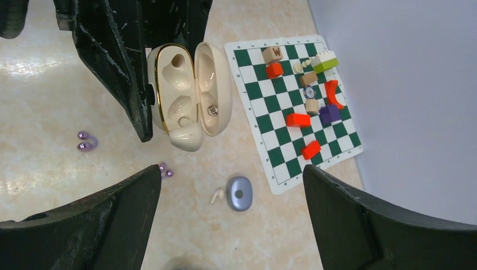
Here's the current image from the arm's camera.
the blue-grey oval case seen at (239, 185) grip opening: 47 mm
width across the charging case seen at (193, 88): 42 mm
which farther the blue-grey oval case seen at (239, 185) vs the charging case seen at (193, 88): The blue-grey oval case
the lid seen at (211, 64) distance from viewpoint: 135 mm
